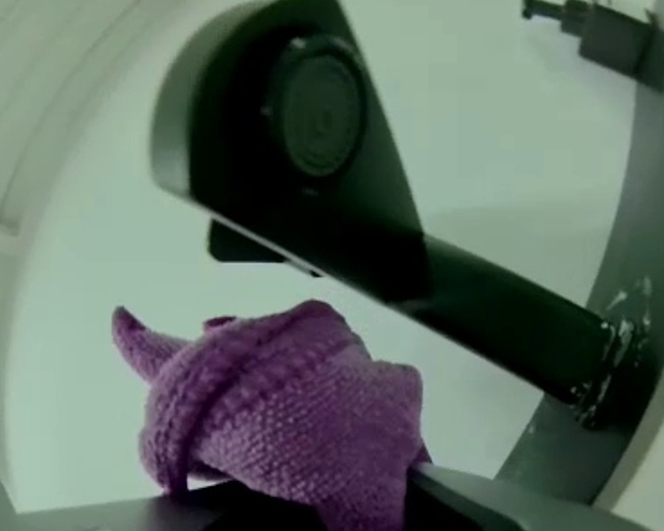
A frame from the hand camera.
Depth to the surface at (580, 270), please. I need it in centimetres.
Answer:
Depth: 14.5 centimetres.
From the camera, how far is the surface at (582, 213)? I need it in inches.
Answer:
Depth: 6.2 inches.
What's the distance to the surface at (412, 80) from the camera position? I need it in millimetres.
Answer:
Depth: 264 millimetres.
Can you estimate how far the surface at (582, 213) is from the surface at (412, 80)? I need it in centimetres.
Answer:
Around 21.4 centimetres, point to point.
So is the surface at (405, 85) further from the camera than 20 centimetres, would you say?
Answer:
yes
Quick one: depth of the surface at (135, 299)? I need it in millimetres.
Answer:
Estimated at 341 millimetres.
